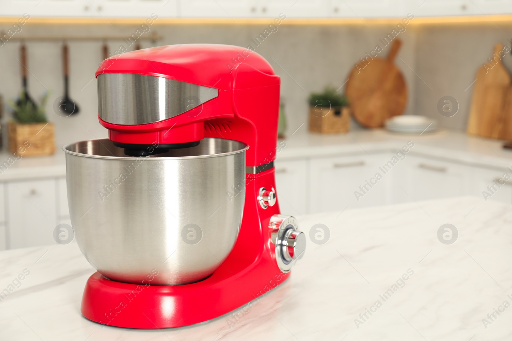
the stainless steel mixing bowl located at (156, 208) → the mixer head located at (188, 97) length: 149 millimetres
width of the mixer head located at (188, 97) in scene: 130 millimetres
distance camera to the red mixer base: 1011 millimetres
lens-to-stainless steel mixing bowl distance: 964 millimetres
